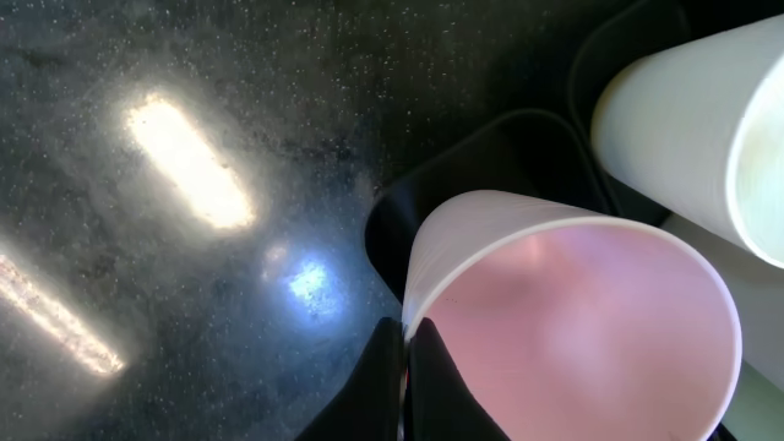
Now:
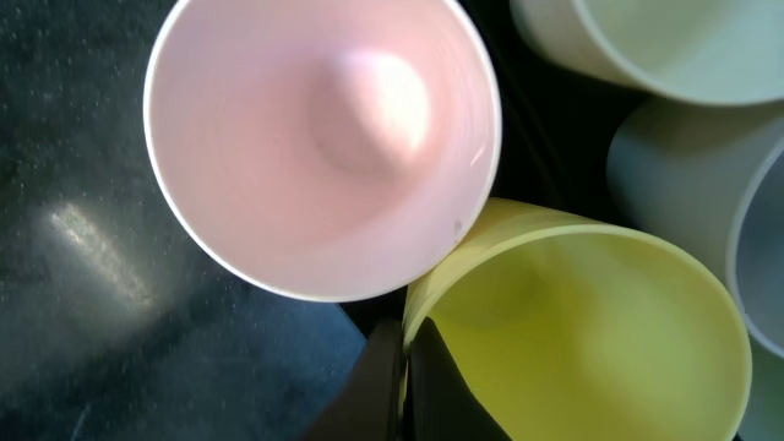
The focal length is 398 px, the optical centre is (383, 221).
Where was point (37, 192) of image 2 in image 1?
[134, 287]
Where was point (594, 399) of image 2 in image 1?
out of view
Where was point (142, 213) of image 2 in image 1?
[244, 303]
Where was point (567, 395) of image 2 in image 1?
out of view
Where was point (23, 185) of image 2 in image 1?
[120, 280]
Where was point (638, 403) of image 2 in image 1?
out of view
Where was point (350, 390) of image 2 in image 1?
on the gripper
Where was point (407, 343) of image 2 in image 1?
on the gripper
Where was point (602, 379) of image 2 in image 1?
out of view
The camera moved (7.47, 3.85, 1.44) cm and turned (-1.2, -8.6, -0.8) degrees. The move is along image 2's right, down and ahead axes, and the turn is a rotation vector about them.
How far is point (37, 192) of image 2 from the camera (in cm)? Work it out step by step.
In image 1: (134, 287)
Lens distortion: small
Without the rotation = (134, 287) rotated by (1.2, 8.6, 0.8) degrees = (210, 271)
Parallax in x = 210 - 37 = 173 px
Pixels from centre = 210 - 383 = -173 px
Depth = (focal length * move right - pixels from centre * move ahead) / parallax = (398 * 7.47 - (-173) * 1.44) / 173 = (2973.06 - (-249.12)) / 173 = 3222.18 / 173 = 18.6 cm
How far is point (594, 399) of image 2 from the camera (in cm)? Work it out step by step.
In image 1: out of view, so can't triangulate
Estimated depth ~ 12.0 cm
